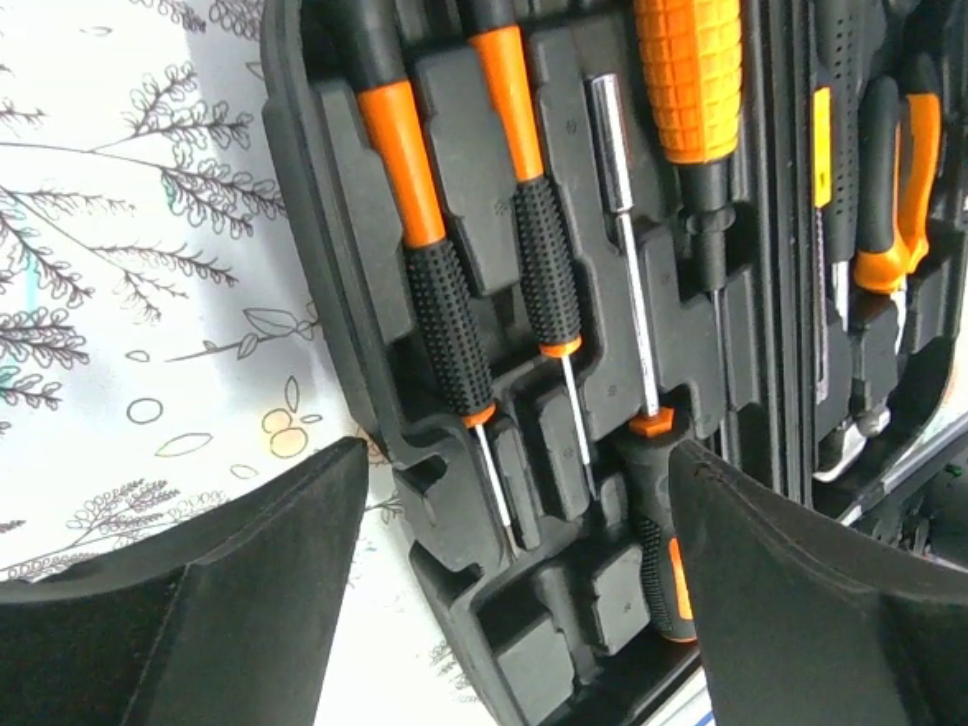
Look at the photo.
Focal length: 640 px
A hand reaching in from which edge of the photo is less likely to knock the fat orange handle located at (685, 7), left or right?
left
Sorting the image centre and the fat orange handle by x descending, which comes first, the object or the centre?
the object
